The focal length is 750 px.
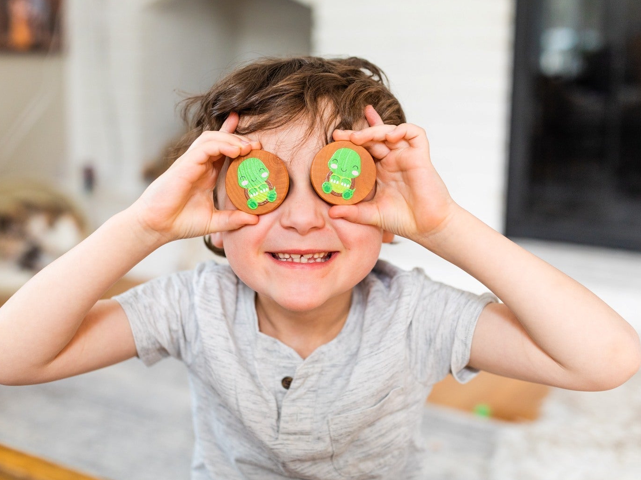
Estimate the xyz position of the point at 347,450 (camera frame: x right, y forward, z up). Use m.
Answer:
(0.03, 0.93, -0.26)

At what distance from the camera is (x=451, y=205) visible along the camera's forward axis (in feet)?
2.76

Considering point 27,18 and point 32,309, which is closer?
point 32,309

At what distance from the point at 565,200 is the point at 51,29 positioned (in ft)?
8.75

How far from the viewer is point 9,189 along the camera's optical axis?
10.2 ft

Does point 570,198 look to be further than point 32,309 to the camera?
Yes

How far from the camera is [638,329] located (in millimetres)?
2495

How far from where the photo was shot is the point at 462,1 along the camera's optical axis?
2845 mm

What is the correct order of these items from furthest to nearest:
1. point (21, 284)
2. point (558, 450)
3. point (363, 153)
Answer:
point (21, 284) > point (558, 450) > point (363, 153)

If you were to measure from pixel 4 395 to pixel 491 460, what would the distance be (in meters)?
1.26

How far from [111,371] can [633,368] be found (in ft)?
5.41

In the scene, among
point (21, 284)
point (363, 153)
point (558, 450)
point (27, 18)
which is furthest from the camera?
point (27, 18)

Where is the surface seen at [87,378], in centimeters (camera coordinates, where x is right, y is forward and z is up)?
(-66, 212, -39)

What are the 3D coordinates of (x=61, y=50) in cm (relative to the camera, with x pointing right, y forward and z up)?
(-137, 390, 100)

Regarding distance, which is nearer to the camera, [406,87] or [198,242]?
[198,242]

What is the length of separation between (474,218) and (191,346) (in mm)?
382

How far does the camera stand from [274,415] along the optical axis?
89 cm

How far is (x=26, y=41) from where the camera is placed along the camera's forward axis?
12.1ft

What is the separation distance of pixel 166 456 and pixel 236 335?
905mm

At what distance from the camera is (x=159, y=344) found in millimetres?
936

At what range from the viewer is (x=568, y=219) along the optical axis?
9.82 ft

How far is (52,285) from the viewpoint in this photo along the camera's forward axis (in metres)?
0.82

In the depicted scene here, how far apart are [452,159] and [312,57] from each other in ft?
6.74
